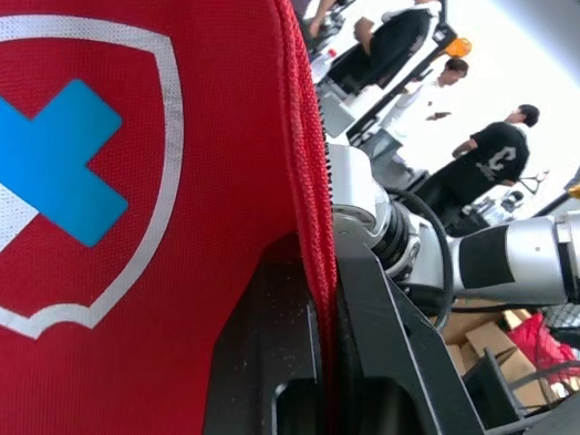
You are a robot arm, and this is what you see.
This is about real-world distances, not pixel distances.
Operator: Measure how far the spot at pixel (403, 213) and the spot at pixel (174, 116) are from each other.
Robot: 9.8 inches.
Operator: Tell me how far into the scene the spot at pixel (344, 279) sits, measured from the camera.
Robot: 2.8 inches.
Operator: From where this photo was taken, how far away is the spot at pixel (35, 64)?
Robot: 3.9 inches.
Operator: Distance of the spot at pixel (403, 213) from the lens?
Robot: 12.7 inches.
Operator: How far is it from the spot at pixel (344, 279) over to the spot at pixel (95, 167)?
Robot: 2.8 inches.
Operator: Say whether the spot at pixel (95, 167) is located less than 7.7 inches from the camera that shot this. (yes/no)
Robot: Yes.
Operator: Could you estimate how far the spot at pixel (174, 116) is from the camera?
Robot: 4.0 inches.
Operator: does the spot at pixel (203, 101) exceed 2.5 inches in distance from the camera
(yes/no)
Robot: Yes.
